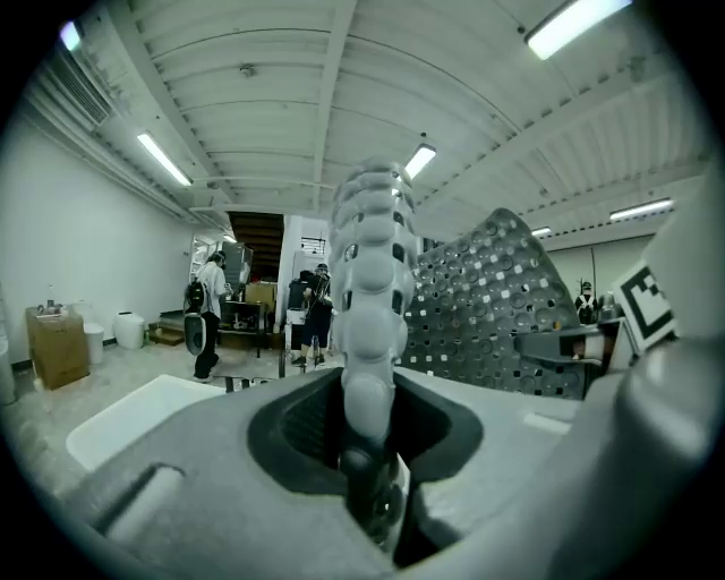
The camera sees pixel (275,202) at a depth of 293 centimetres.
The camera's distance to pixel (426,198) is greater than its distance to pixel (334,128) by 126 centimetres.
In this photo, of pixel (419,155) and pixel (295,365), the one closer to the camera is pixel (419,155).
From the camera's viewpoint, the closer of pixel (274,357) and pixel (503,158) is pixel (503,158).
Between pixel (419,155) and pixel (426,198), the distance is 141 centimetres.
